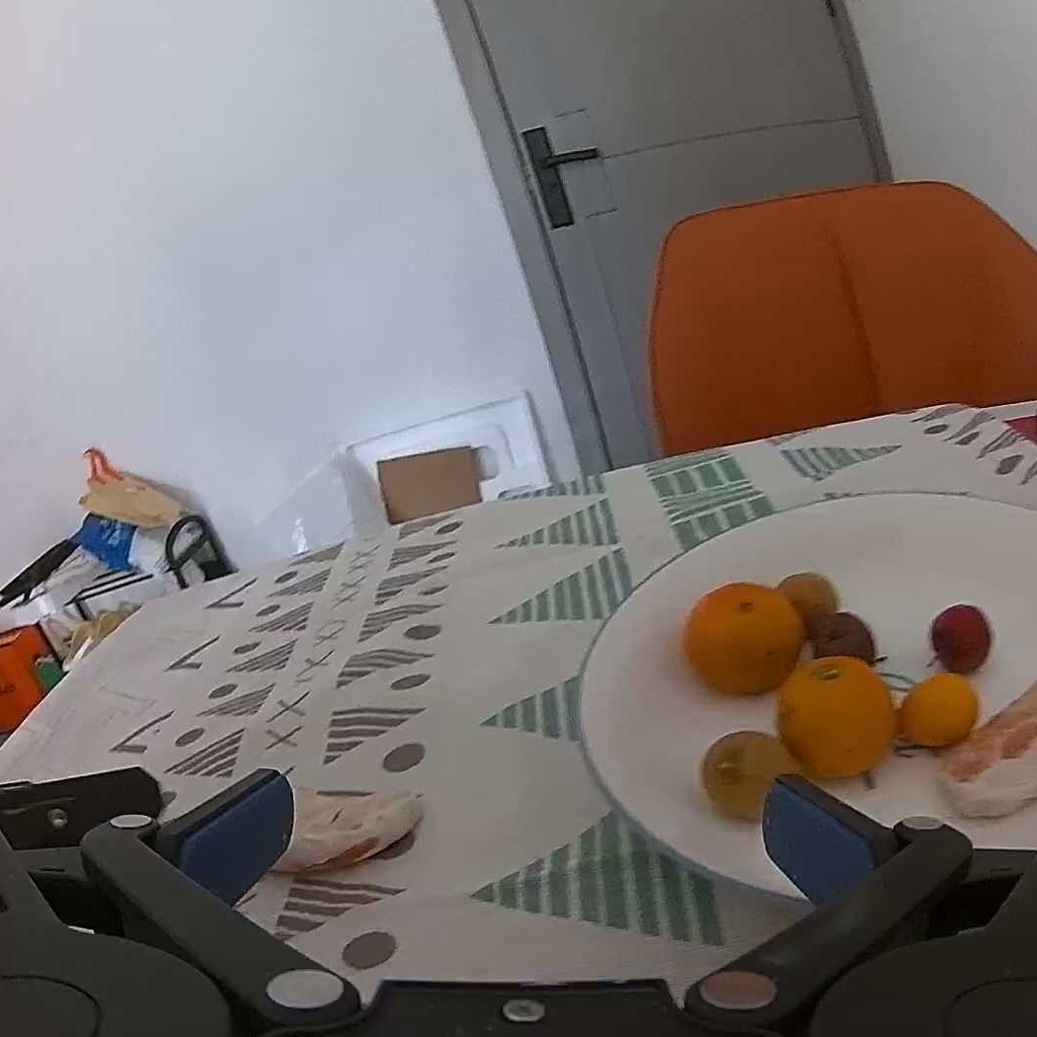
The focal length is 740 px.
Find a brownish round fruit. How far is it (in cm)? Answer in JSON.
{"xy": [741, 766], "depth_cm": 20.0}
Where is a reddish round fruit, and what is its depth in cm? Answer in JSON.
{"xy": [960, 632], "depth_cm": 22.1}
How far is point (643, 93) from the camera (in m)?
1.298
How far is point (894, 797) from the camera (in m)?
0.197
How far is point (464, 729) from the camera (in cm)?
29.6
